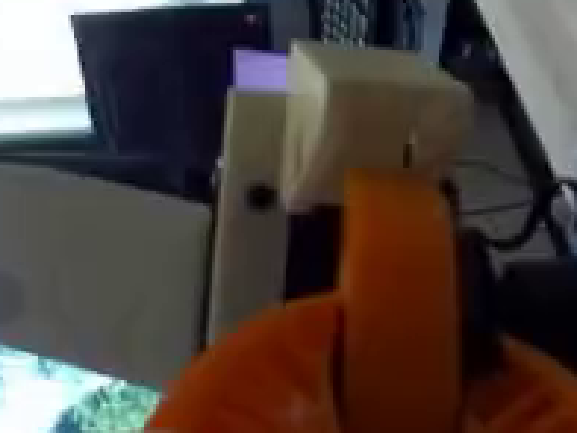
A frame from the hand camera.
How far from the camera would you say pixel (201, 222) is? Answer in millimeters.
around 313 mm
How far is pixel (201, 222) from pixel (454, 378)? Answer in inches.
around 6.1 in
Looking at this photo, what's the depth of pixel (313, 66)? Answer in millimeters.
around 248 mm
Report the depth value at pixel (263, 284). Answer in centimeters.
around 28.8 cm
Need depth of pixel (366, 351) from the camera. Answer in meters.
around 0.172 m
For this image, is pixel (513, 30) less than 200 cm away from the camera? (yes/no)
yes
